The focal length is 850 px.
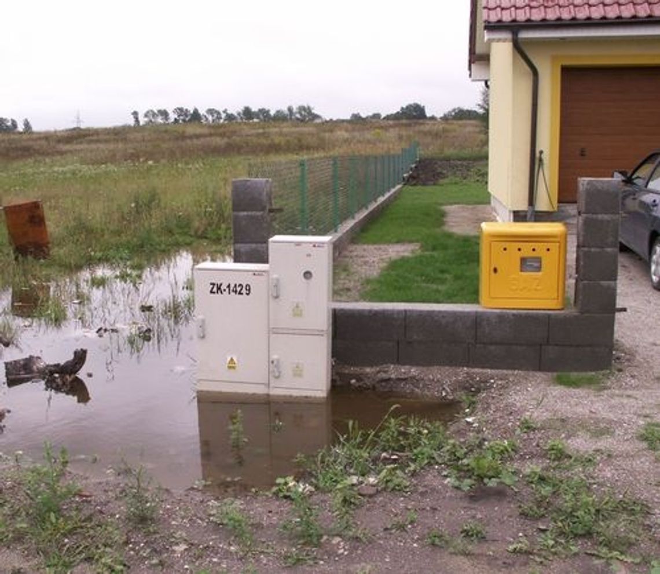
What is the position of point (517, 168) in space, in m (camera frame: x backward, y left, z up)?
(-12.80, -2.81, 1.78)

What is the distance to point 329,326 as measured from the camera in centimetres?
657

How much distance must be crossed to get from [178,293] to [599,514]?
283 inches

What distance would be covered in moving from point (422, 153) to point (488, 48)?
97.1 ft

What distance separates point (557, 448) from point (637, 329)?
3.09 meters

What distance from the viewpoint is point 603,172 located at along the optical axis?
43.3 ft

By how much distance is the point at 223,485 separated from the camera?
5.10 meters

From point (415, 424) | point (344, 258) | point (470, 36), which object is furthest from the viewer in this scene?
point (470, 36)

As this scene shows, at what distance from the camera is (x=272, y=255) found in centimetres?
647

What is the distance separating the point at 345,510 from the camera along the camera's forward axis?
4.43 metres

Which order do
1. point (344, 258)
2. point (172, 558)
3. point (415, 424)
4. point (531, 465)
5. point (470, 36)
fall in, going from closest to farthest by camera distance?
1. point (172, 558)
2. point (531, 465)
3. point (415, 424)
4. point (344, 258)
5. point (470, 36)

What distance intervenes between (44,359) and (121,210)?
8.79 m

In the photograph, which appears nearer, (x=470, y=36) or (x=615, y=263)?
(x=615, y=263)

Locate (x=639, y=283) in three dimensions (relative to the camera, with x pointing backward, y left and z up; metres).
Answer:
(-9.84, -3.58, 0.04)

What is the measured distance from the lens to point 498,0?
12297 millimetres

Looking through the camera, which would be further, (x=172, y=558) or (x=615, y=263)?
(x=615, y=263)

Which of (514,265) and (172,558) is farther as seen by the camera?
(514,265)

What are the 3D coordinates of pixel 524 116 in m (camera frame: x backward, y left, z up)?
(-12.62, -2.88, 2.53)

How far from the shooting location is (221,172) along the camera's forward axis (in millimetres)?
27781

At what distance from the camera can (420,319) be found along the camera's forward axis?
6941 mm

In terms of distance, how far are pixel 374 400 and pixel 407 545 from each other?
98.9 inches

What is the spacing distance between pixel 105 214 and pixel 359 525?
12790mm

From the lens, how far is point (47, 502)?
4.38 m
